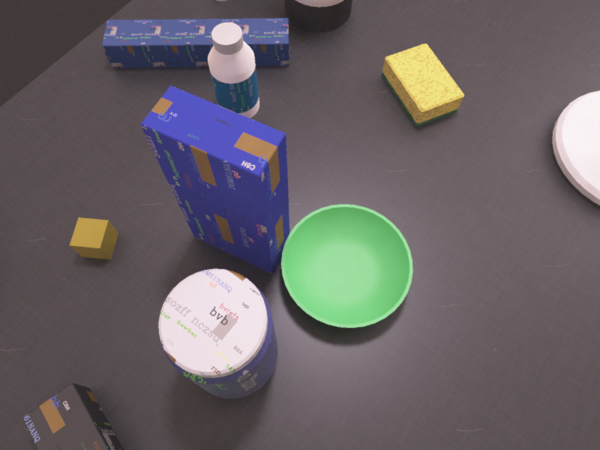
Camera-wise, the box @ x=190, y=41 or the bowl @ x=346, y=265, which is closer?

The bowl.

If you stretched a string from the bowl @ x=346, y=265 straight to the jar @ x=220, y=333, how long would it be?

Around 7.3 in.

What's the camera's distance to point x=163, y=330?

Around 13.1 in.

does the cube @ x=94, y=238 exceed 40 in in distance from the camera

No.

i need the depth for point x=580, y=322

Around 18.4 in.

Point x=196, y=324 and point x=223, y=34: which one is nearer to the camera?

Point x=196, y=324.

